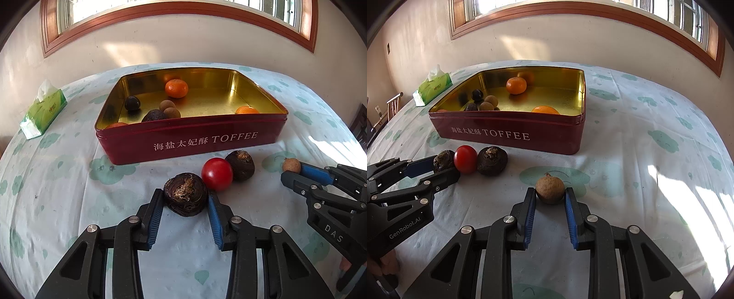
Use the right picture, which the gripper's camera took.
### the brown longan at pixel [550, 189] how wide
2.6 cm

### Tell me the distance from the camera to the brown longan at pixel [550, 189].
11.1 cm

